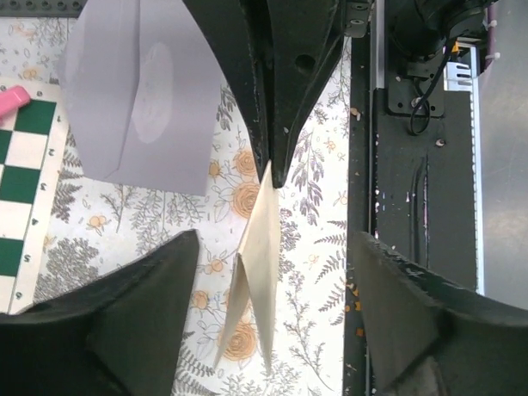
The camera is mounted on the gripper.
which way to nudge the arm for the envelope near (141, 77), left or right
left
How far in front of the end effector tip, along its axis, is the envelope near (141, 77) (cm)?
25.2 centimeters
